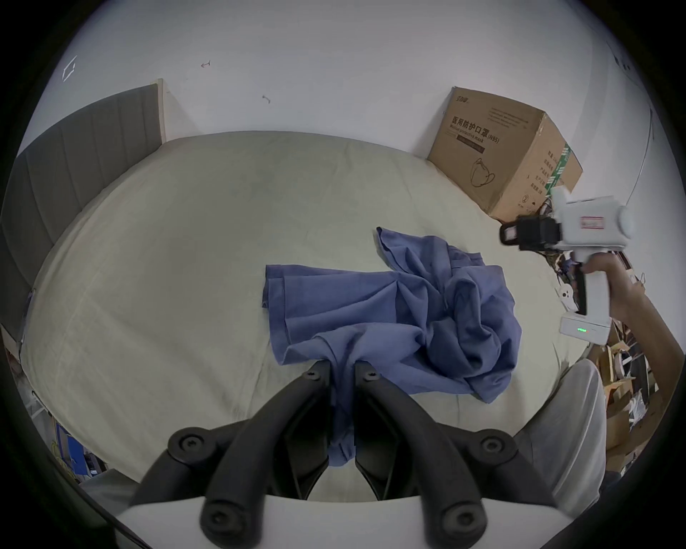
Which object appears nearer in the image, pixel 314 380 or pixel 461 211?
pixel 314 380

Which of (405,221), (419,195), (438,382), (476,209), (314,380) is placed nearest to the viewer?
(314,380)

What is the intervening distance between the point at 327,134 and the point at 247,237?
0.880m

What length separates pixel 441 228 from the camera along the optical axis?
1.427 ft

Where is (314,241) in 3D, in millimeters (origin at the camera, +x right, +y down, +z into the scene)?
(-45, -52, 309)

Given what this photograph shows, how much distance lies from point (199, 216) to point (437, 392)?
1.461 feet

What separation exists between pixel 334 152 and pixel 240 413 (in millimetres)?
764

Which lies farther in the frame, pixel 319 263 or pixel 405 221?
pixel 405 221

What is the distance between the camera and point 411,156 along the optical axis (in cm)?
91.3

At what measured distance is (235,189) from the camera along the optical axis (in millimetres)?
368

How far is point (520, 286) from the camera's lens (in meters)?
0.380

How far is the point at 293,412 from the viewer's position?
0.062 m

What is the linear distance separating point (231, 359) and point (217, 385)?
3.1cm

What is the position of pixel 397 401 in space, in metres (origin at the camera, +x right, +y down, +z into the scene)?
(0.021, 0.050, 0.068)

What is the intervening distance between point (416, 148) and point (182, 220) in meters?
1.169

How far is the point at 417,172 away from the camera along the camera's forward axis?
0.711 meters

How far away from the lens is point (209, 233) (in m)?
0.275

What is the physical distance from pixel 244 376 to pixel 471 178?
1002 mm

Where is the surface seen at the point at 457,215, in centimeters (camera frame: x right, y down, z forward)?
(33.6, -17.5, 52.0)

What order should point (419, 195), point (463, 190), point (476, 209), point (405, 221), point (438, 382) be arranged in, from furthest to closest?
point (463, 190), point (476, 209), point (419, 195), point (405, 221), point (438, 382)

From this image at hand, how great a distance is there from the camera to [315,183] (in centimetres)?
43.8

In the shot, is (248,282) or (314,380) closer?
(314,380)

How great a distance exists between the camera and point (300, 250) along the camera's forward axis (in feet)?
0.954
